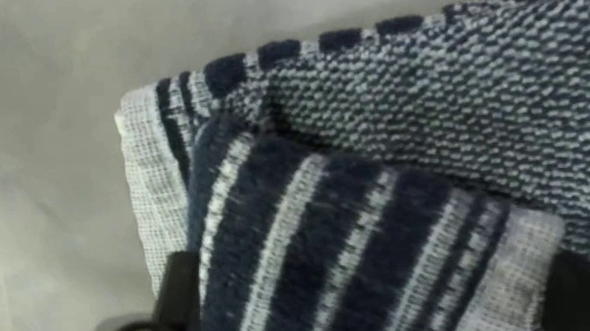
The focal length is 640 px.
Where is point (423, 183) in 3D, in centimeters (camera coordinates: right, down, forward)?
(3.4, 0.5, 17.1)

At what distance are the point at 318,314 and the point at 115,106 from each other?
0.12 m

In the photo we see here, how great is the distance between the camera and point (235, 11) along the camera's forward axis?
0.738ft

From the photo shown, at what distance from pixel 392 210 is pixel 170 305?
69 millimetres

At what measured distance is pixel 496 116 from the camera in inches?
6.91

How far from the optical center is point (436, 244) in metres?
0.17

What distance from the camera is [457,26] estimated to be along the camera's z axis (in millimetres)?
175

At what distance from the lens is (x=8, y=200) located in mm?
271

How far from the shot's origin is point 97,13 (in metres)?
0.24

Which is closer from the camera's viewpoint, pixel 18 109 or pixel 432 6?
pixel 432 6

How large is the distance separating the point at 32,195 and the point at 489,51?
194mm

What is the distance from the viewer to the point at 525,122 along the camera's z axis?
6.85 inches

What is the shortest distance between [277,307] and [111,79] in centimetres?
11.5

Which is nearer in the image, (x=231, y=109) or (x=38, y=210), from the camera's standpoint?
(x=231, y=109)

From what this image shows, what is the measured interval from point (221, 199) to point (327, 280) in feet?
0.12

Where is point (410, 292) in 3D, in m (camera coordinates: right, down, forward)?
(0.031, 0.034, 0.173)

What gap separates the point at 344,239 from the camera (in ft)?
0.57

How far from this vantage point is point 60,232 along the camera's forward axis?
271mm

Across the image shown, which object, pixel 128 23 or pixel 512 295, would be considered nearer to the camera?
pixel 512 295

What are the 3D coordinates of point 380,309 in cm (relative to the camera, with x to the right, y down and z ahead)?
(2.4, 4.0, 17.6)

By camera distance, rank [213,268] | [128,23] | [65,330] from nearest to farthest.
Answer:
[213,268] < [128,23] < [65,330]

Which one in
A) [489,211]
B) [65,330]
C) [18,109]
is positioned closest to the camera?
[489,211]

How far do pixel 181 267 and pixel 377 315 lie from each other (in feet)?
0.20
